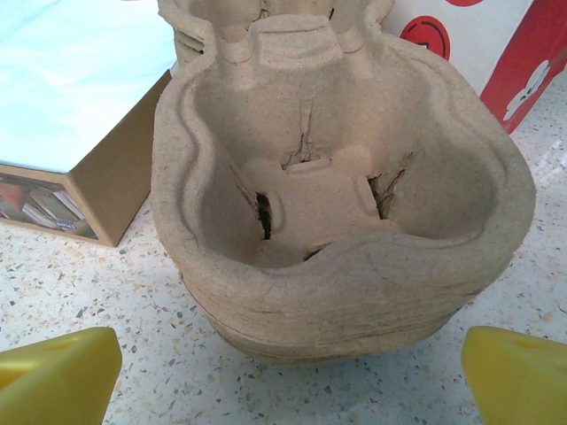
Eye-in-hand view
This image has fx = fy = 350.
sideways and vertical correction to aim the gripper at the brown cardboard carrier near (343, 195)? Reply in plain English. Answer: Just 0.9 inches to the right and 0.6 inches up.
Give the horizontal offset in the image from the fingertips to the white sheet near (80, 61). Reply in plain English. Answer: It's 5.9 inches to the left.
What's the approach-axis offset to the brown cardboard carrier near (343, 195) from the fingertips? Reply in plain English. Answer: Approximately 2.8 inches.
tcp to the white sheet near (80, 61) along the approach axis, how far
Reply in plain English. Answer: About 7.9 inches, forward only.
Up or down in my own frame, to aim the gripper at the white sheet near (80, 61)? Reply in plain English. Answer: In gripper coordinates, the vertical direction toward the white sheet near (80, 61) is up.
